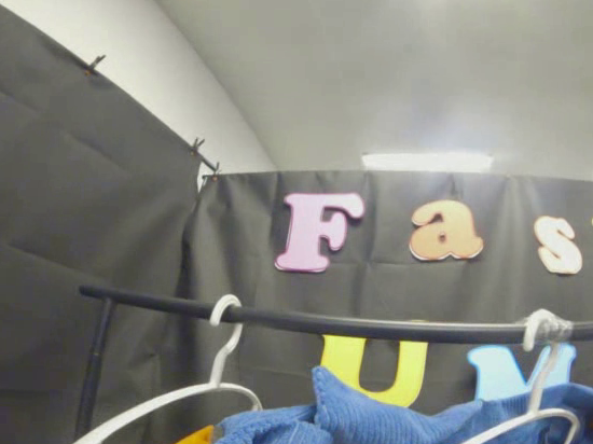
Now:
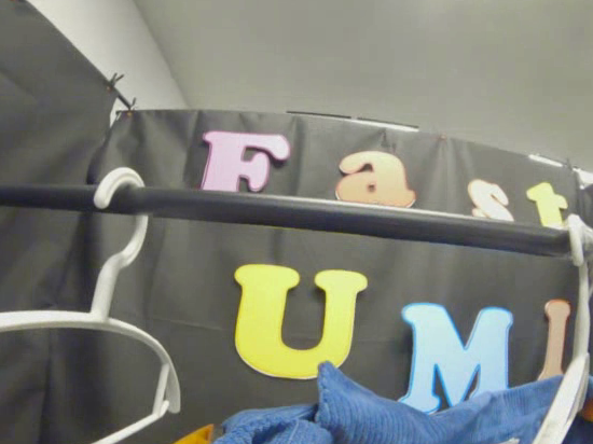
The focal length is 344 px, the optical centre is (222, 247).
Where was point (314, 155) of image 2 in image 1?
[387, 210]
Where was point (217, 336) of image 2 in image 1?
[300, 380]
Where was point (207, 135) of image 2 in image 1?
[288, 197]
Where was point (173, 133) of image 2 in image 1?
[256, 196]
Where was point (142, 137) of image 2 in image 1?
[229, 202]
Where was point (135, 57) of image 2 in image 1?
[212, 116]
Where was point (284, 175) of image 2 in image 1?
[360, 232]
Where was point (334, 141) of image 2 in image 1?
[406, 193]
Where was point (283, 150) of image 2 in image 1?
[358, 208]
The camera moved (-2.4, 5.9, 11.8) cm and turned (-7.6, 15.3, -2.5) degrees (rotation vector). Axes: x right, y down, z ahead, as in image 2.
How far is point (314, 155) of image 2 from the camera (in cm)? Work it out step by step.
Same point in image 1: (387, 210)
Lens distortion: too large to triangulate
Estimated depth ≈ 103.7 cm
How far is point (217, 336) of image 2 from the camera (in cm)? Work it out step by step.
Same point in image 1: (300, 380)
Lens distortion: too large to triangulate
Estimated depth ≈ 83.3 cm
